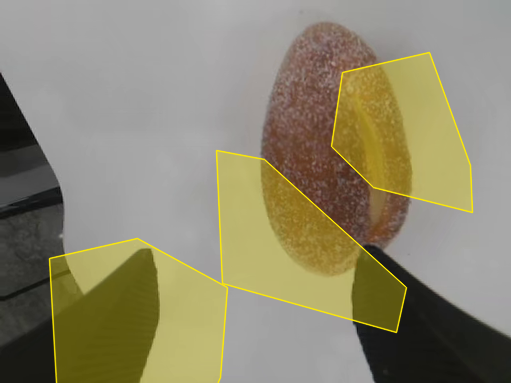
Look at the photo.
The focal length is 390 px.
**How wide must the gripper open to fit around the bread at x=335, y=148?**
5.7 centimeters.

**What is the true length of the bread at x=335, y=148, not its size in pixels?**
10.9 centimeters.

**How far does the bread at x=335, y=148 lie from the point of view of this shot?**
14.6 centimeters.

